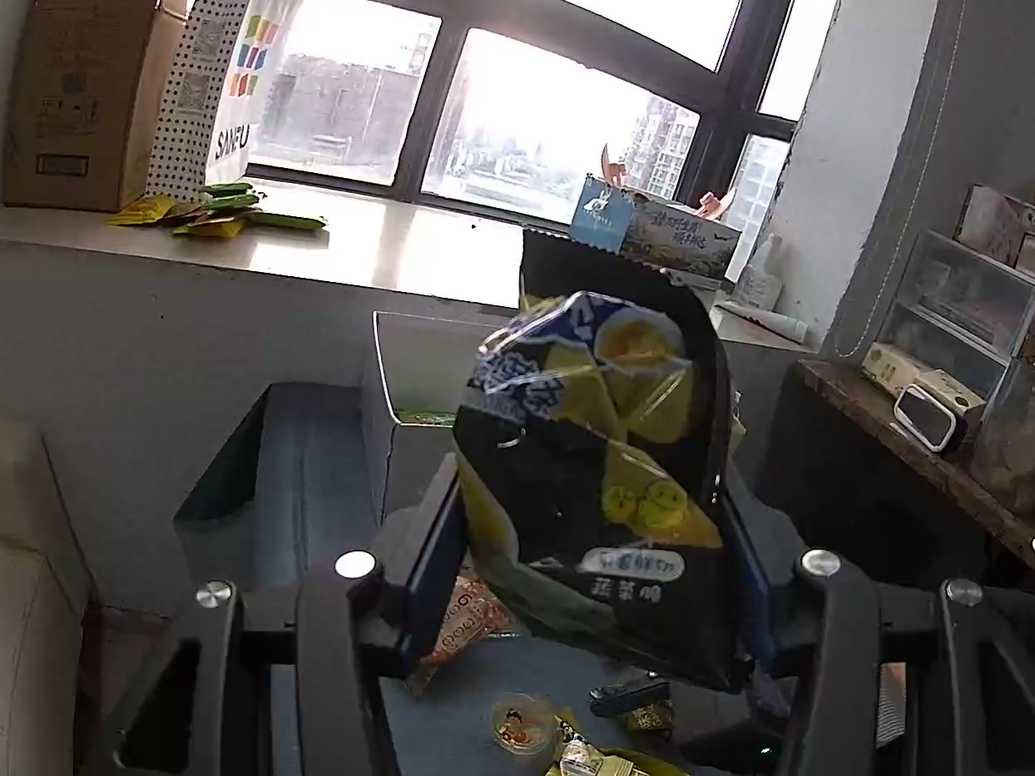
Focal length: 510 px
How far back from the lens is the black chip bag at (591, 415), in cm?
9 cm, roughly.
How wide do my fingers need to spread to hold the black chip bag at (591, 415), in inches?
I'd say 2 in.
